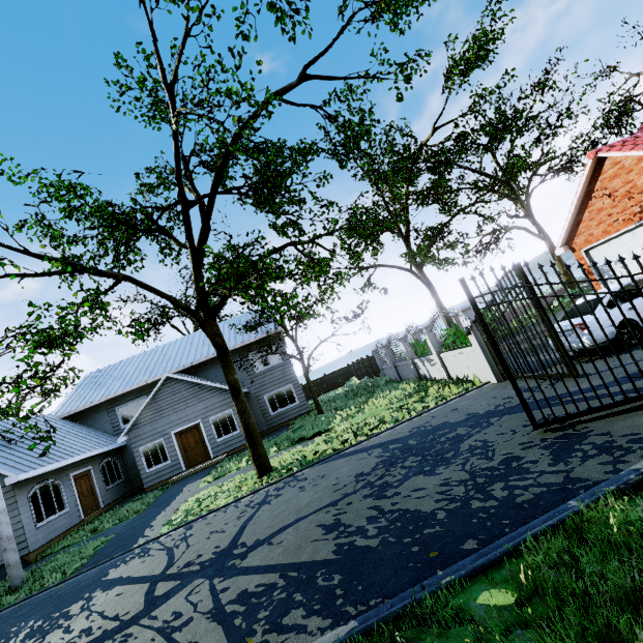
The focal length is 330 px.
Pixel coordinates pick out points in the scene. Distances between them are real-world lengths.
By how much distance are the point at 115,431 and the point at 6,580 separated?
10091 millimetres

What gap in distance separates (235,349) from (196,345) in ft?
12.7

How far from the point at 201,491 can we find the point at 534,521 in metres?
12.1

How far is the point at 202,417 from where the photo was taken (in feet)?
62.2

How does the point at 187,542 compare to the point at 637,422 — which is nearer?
the point at 637,422

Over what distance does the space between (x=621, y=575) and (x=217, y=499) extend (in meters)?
10.4

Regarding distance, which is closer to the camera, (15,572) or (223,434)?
(15,572)

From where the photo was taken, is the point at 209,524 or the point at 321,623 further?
the point at 209,524

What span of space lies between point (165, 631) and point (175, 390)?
1589 centimetres

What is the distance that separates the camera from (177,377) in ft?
62.4

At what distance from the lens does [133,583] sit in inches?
266

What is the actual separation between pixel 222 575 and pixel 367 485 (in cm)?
293

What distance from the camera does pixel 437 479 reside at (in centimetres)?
556

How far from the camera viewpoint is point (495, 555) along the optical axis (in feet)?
10.9

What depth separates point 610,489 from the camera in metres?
3.48

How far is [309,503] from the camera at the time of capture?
6.97m

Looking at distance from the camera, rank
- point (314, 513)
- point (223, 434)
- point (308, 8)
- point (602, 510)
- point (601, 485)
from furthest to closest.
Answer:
point (223, 434), point (308, 8), point (314, 513), point (601, 485), point (602, 510)

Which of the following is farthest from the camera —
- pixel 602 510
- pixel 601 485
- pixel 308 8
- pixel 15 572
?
pixel 15 572

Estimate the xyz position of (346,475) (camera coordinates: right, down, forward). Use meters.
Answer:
(0.57, 3.60, 7.72)

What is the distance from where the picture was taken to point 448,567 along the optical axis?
3.51m

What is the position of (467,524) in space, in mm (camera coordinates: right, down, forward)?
(1791, 2496, 4067)

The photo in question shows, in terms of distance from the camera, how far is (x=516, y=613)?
267 centimetres

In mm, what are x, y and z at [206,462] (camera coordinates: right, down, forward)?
(-6421, 7869, 18563)
